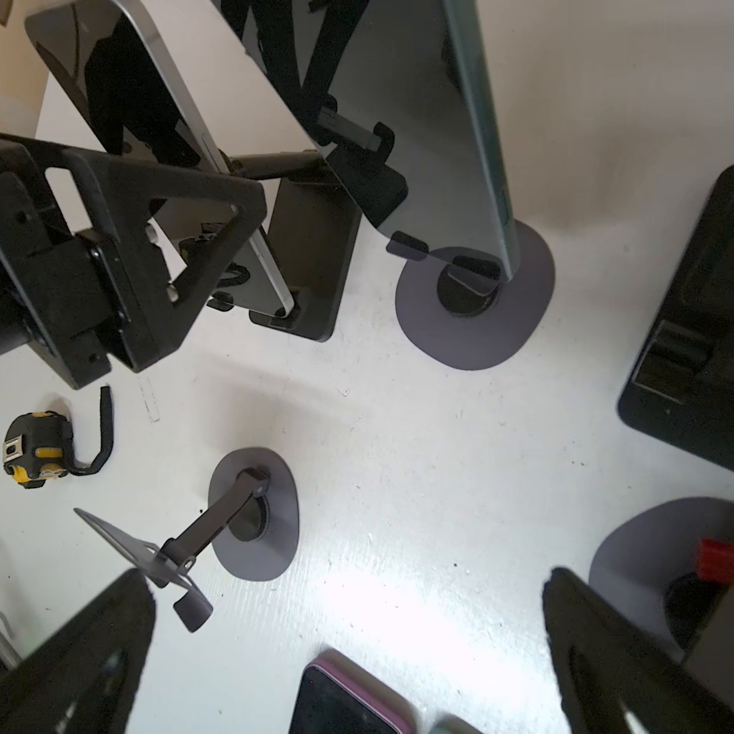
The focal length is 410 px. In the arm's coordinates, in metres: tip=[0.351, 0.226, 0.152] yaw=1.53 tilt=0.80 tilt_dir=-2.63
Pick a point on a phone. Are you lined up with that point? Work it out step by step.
Phone: at (335, 707)
Going straight down, the gripper lands at: (470, 504)
Gap right in the picture ≈ -0.079 m
Gap up in the picture ≈ -0.106 m
Picture right, in the arm's axes = (cos(yaw), sin(yaw)) = (cos(1.53), sin(1.53)) = (0.041, 0.999)
Picture up, in the arm's axes = (-sin(yaw), cos(yaw)) = (-0.999, 0.041)
Move = gap right · picture right + gap up · picture up = -0.079 · (0.041, 0.999) + (-0.106) · (-0.999, 0.041) = (0.103, -0.083) m
Goal = tip + move = (0.351, 0.226) + (0.103, -0.083) = (0.454, 0.143) m
Length of the move = √(0.103² + (-0.083)²) = 0.132 m
Lined up (within 0.02 m)? 0.132 ≥ 0.02, so no
